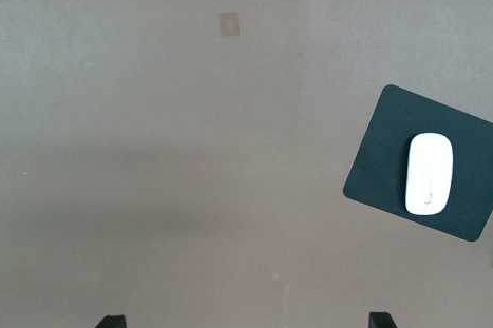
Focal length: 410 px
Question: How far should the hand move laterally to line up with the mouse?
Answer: 0.213 metres right

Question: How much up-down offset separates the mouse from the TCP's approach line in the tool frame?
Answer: 0.049 metres up

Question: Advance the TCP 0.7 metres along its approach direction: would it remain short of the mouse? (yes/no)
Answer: No

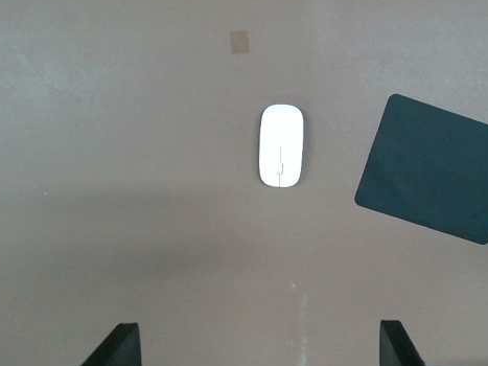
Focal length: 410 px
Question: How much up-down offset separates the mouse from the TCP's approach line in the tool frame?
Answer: 0.080 metres up

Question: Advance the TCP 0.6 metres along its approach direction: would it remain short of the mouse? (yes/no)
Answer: No

